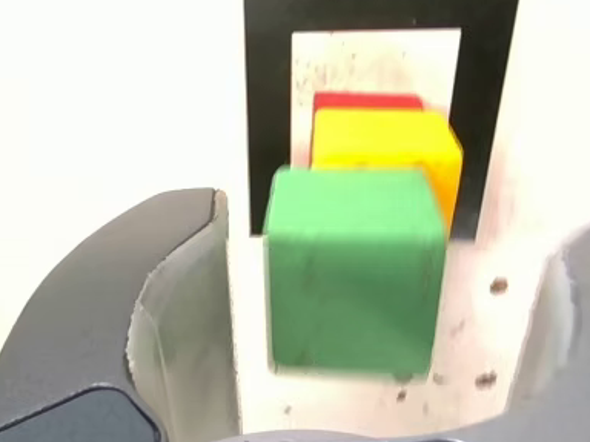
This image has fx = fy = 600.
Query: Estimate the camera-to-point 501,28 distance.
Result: 22.9 cm
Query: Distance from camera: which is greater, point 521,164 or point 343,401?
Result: point 343,401
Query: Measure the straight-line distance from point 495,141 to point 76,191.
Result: 17.9 cm
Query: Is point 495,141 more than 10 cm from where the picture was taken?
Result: yes
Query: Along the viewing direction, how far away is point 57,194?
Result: 26.6 cm
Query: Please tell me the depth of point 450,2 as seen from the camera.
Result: 22.5 cm
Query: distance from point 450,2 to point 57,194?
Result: 18.1 cm
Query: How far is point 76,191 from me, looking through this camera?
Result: 26.5 cm
